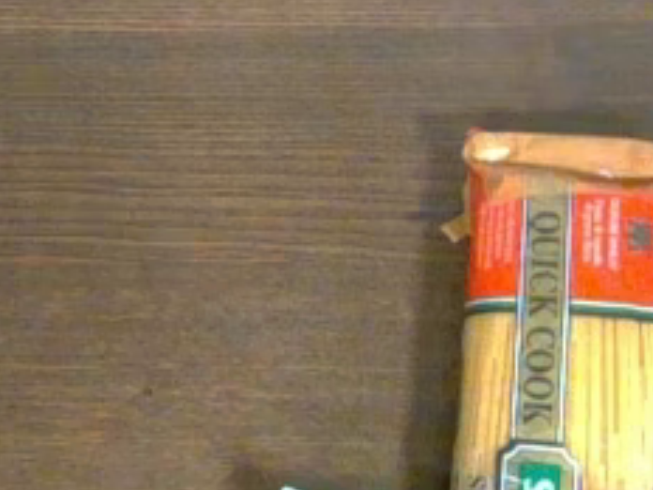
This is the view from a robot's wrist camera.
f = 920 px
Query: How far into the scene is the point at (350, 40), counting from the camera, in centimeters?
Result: 41.7 cm, roughly.
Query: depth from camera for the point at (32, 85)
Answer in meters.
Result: Depth: 0.390 m.
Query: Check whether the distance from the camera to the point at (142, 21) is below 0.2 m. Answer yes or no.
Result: no
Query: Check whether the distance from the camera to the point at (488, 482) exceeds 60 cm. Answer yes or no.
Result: no
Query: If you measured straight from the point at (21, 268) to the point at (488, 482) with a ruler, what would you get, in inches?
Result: approx 7.8 in
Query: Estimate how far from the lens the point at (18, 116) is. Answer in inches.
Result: That's 15.1 in.
